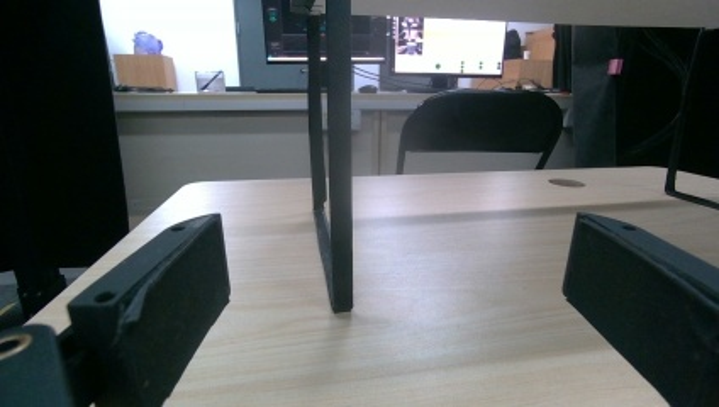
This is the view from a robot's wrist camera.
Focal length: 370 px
[request] At what distance from the camera does pixel column 194, row 148 appear? In cm, please.
[reply] 148.0
[request] Pixel column 68, row 121: less than 270cm from camera? (yes/no)
[reply] yes
[request] From this vantage point, how far off is pixel column 362, row 70? In cm, please.
[reply] 192.8
[request] please estimate depth for pixel column 72, row 183
In cm, please.
[reply] 114.0
[request] Tell me the distance between pixel column 343, row 131 and pixel column 277, row 277. In cm, please.
[reply] 13.2
